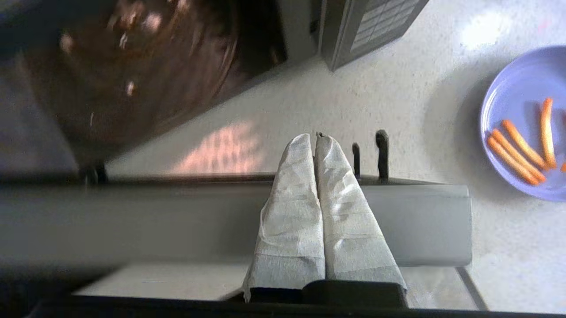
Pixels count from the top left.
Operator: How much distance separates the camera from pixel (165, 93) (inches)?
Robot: 14.3 inches
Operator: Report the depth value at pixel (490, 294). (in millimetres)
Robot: 383 millimetres
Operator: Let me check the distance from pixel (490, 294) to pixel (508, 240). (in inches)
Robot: 3.0 inches
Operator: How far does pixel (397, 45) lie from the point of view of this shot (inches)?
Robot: 15.1 inches
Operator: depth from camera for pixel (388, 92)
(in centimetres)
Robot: 38.5 centimetres
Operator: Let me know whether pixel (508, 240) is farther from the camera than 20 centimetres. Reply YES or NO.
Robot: YES
